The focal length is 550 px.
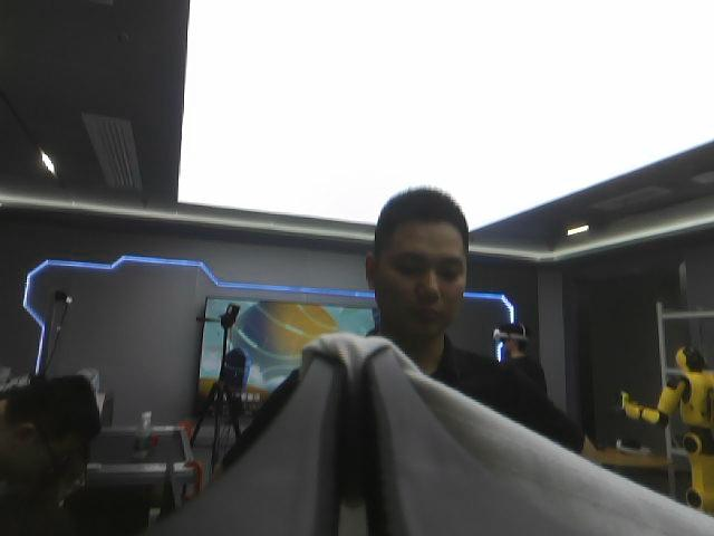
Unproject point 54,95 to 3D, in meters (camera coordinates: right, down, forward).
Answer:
(-1.435, -0.699, 2.682)

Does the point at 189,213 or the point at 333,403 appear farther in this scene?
the point at 189,213

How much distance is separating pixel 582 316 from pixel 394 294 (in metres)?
5.56

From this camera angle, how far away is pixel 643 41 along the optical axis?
186.3 cm

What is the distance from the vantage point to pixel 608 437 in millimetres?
5215

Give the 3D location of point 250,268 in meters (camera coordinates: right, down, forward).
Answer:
(-0.956, 0.263, 5.171)

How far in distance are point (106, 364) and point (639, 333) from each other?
4.61 m

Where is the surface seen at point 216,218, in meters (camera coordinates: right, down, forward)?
(-1.175, -0.193, 4.788)

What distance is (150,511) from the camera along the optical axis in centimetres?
205.9

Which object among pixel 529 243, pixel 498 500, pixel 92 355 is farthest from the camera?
pixel 529 243

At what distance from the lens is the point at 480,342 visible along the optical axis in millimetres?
5560

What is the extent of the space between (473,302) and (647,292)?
1.58 m

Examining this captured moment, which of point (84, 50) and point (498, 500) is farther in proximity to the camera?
point (84, 50)

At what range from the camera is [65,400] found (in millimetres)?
1491

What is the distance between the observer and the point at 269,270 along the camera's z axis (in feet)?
17.20

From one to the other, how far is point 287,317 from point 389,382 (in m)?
5.09

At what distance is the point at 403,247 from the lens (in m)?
0.87

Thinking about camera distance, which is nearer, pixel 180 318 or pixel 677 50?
pixel 677 50

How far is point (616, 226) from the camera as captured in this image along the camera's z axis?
4905 millimetres

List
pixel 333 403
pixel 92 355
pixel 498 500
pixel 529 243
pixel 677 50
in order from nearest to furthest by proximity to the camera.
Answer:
pixel 498 500 < pixel 333 403 < pixel 677 50 < pixel 92 355 < pixel 529 243

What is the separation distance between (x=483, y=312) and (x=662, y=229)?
1.89 metres

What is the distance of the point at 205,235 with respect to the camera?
16.825 feet

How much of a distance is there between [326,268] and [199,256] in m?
1.23
